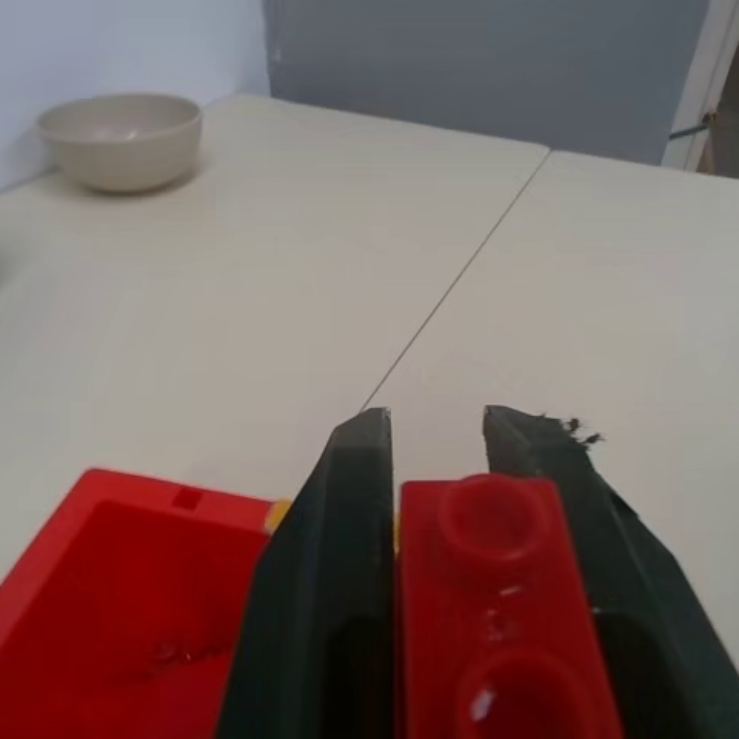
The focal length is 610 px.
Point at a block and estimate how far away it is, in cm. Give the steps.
Position in the image: (510, 622)
Edge pixels: (399, 608), (587, 605)
Size in the image = sqrt((587 - 399)**2 + (608 - 605)**2) = 188 px
Actual size ~ 1.8 cm
Depth = focal length * actual size / size in the image = 610 * 1.8 / 188 = 5.8 cm
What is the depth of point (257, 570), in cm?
6.6
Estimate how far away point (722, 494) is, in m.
0.279
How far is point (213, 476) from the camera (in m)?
0.277
